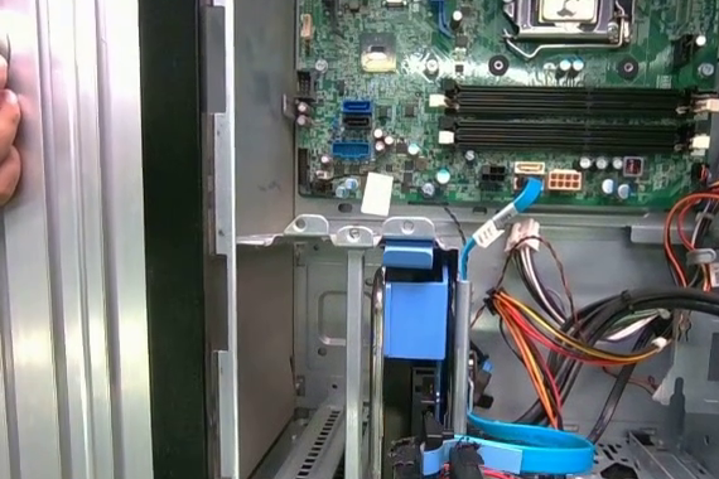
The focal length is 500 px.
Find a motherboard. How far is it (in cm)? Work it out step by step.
Position in the image: (463, 82)
Edge pixels: (298, 87), (715, 87)
Span in the image = 715 - 298 = 417 px
Real span ≈ 24.4 cm
Distance = focal length * real span / span in the image = 500 * 24.4 / 417 = 29.3 cm
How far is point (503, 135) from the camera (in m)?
0.29
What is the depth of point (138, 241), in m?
0.34
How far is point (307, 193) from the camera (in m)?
0.31
